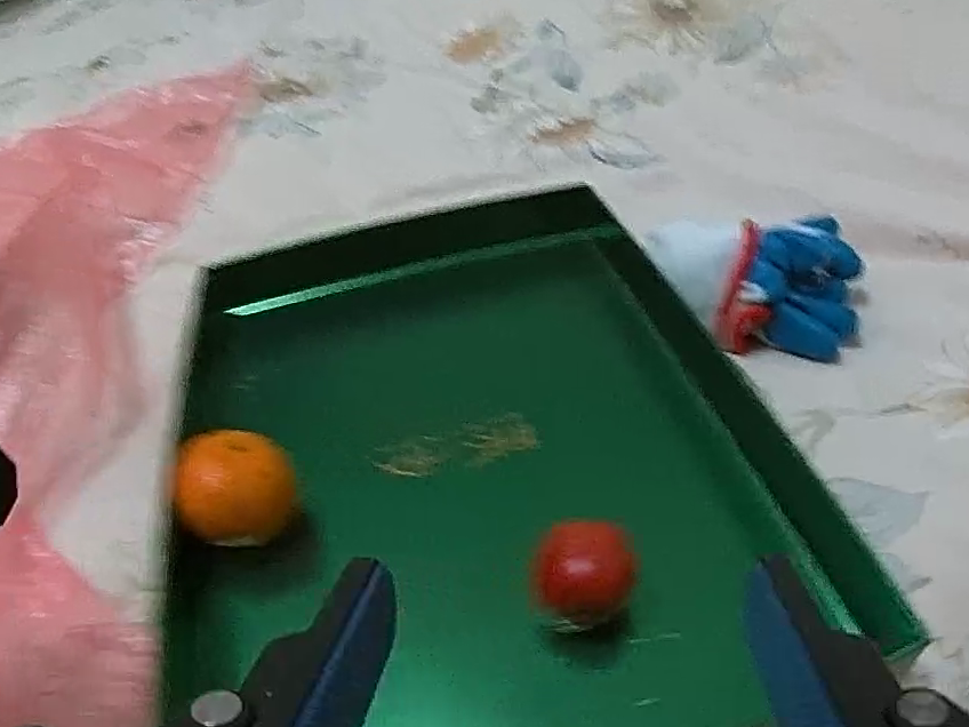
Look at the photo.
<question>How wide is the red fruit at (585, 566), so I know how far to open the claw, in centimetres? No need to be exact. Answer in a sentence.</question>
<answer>The red fruit at (585, 566) measures 3 cm across.</answer>
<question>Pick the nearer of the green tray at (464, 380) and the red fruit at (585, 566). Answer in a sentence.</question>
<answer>Of the green tray at (464, 380) and the red fruit at (585, 566), the lower depth value goes to the red fruit.</answer>
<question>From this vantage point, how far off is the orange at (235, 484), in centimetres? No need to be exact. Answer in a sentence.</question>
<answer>The orange at (235, 484) is at a depth of 22 cm.</answer>
